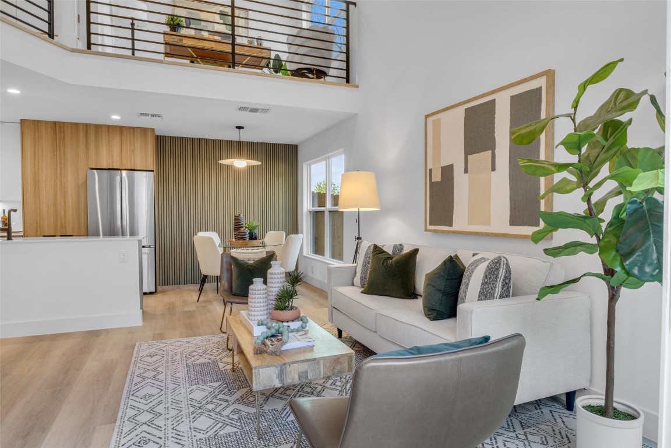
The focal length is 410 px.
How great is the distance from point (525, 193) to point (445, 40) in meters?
1.65

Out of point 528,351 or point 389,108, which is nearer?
point 528,351

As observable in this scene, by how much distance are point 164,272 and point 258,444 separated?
5112 mm

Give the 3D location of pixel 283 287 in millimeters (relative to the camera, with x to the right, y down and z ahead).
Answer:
(-342, 423, 2688)

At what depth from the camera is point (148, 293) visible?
596 cm

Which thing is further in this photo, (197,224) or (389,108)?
(197,224)

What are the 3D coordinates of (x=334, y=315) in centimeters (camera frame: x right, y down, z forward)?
(-1, 85, 377)

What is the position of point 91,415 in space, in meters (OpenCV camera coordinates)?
(-1.44, 1.13, 2.39)

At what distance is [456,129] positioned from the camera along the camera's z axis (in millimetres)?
3406

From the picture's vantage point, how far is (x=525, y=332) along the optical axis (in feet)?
7.11

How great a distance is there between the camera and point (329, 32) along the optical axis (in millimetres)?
5199

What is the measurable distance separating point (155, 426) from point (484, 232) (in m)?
2.57

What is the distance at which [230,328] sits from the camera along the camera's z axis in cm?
284

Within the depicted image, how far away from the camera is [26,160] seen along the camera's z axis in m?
5.43

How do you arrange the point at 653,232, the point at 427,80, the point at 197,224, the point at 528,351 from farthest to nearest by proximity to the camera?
1. the point at 197,224
2. the point at 427,80
3. the point at 528,351
4. the point at 653,232

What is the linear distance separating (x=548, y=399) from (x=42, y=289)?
14.8 ft

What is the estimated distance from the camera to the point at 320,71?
5.38 metres

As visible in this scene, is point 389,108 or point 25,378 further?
point 389,108

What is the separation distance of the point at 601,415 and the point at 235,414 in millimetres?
1888

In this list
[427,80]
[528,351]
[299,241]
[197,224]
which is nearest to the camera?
[528,351]

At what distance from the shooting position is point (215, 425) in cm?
227

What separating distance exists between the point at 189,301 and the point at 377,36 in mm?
4129

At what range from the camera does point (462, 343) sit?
4.09ft
